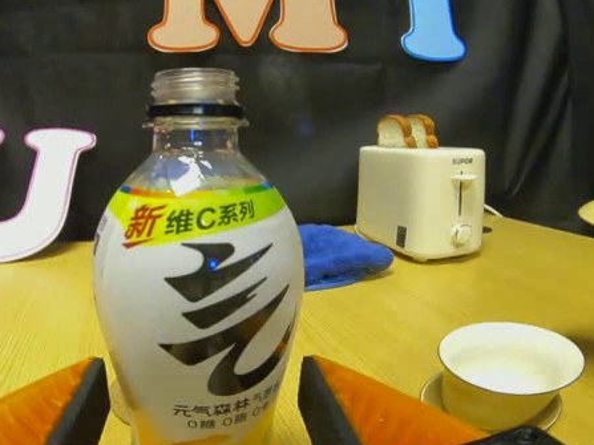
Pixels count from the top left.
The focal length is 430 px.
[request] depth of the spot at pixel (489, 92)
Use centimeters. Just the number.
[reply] 86.4
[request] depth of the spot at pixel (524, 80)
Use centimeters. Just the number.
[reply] 88.7
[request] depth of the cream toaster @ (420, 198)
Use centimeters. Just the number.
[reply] 53.6
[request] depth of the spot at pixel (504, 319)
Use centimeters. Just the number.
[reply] 36.3
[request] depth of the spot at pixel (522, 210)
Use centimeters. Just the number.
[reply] 97.1
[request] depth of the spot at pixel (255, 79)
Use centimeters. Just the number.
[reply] 71.8
